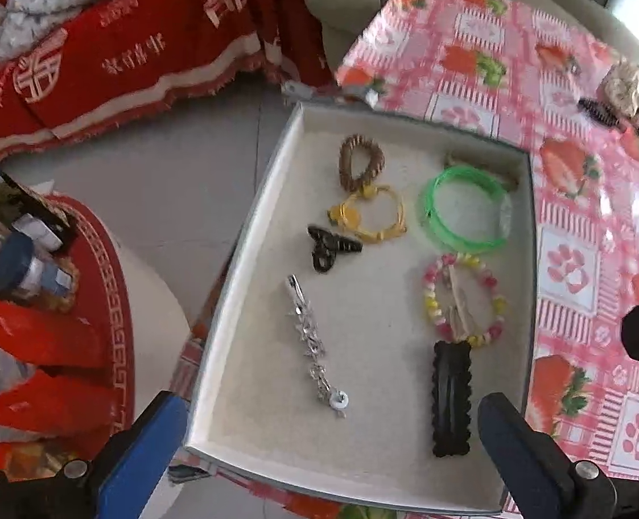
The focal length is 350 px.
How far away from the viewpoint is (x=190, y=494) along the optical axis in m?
0.669

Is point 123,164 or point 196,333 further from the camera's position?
point 123,164

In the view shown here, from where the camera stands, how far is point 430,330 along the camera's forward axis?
23.7 centimetres

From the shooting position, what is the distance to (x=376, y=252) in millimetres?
262

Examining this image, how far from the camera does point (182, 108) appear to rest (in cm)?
110.3

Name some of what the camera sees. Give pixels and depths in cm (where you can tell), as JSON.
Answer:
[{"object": "silver star clip", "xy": [312, 343], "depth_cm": 23.5}, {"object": "round red stool", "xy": [105, 270], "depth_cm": 51.2}, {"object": "brown coil tie", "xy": [360, 161]}, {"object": "red-covered sofa", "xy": [100, 47], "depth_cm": 76.8}, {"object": "green bangle", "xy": [464, 215]}, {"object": "beaded bracelet", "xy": [464, 303]}]

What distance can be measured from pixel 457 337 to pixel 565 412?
118 mm

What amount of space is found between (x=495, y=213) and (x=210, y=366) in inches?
9.99

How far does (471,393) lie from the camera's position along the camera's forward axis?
0.712ft

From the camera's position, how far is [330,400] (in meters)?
0.219

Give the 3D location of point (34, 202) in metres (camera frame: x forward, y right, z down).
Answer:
(0.418, -0.452, -0.103)

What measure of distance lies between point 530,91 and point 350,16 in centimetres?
44.4

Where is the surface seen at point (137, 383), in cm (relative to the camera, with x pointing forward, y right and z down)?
(44.0, -26.9, 17.5)

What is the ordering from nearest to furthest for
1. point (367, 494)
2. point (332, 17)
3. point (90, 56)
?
point (367, 494)
point (332, 17)
point (90, 56)

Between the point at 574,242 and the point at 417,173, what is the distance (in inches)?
6.37

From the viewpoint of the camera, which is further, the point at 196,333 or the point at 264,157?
the point at 264,157

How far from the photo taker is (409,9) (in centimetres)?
41.7

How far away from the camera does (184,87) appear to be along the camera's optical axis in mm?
954
